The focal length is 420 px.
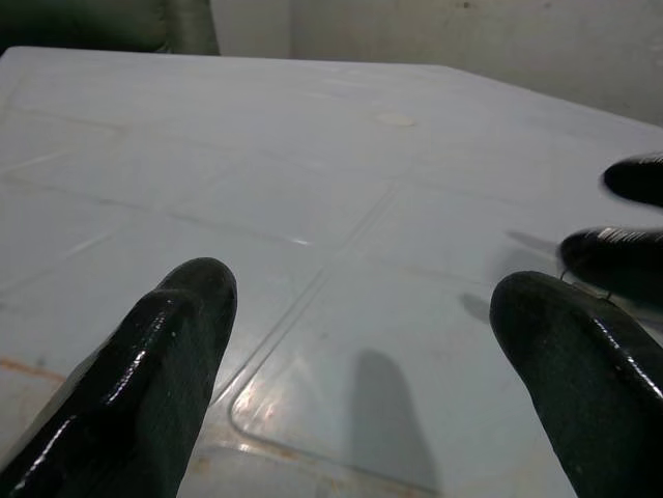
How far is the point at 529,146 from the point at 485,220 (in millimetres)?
196

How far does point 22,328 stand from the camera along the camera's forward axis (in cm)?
15.6

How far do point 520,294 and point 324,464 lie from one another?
0.075 meters

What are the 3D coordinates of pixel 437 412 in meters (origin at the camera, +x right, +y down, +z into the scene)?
(0.034, 0.055, 0.140)

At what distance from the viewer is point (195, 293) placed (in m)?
0.083

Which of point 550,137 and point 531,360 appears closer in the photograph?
point 531,360

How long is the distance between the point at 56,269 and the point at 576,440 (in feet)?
0.669

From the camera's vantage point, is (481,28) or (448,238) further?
(481,28)

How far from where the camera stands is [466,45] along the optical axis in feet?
3.094

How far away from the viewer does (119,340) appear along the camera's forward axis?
65 millimetres

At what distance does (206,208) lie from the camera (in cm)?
24.9

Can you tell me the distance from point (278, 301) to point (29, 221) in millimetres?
145

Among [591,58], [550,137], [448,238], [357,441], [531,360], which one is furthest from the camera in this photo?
[591,58]

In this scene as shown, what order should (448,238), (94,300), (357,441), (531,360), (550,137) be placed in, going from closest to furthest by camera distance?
(531,360)
(357,441)
(94,300)
(448,238)
(550,137)

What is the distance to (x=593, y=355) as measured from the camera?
2.67 inches

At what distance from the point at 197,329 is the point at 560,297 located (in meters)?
0.068

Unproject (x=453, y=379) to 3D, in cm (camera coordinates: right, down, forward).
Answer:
(4.2, 4.8, 15.3)

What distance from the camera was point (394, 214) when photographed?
0.263 metres

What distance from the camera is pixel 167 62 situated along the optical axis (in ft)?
2.025

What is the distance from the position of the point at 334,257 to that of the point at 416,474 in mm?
114

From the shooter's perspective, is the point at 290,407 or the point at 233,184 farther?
the point at 233,184

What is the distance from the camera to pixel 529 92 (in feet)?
2.644

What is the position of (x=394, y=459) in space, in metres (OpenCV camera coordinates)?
(0.017, 0.063, 0.125)
